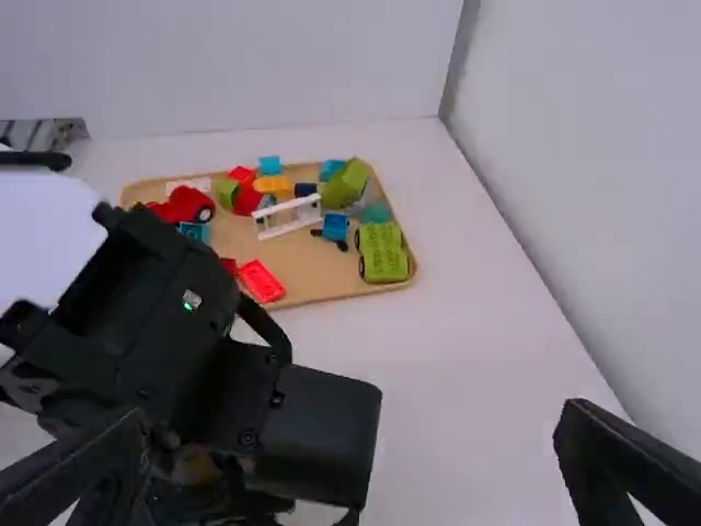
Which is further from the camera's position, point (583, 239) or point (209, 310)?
point (583, 239)

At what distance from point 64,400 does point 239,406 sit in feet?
0.188

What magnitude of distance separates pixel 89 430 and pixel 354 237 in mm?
531

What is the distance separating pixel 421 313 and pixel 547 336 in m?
0.155

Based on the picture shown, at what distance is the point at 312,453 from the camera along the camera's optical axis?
0.158 metres

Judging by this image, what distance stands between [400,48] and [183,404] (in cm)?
72.7

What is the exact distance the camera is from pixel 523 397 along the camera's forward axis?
46.7 centimetres

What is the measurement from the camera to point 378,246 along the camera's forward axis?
1.843 ft

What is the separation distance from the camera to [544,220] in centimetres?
60.2

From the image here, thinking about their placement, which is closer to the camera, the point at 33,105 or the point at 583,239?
the point at 583,239

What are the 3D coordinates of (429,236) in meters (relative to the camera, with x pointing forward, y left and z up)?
(0.621, -0.112, 0.046)

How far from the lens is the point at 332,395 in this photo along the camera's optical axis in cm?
17.6

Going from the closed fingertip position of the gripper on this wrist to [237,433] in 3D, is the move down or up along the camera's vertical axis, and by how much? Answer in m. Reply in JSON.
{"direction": "down", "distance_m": 0.025}

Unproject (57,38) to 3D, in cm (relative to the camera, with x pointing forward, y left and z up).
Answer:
(60.5, 41.9, 32.6)

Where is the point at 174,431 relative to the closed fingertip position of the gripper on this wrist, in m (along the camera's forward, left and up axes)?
(0.045, 0.059, -0.019)

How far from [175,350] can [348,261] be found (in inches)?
17.00

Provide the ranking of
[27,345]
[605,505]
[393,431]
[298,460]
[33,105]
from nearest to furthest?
[605,505] < [27,345] < [298,460] < [393,431] < [33,105]

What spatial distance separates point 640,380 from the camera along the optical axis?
0.473 meters

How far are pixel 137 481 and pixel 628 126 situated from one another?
1.746 ft

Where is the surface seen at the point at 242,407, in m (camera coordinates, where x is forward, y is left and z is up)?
(0.162, 0.041, -0.052)

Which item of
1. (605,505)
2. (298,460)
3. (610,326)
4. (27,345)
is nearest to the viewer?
(605,505)

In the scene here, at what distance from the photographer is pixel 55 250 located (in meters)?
0.129

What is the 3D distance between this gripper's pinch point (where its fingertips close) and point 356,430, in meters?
0.081

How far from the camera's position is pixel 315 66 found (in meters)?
0.714

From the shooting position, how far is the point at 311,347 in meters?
0.488

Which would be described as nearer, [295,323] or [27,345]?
[27,345]

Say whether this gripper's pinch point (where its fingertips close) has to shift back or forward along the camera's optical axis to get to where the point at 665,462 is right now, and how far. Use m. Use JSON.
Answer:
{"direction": "back", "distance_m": 0.031}
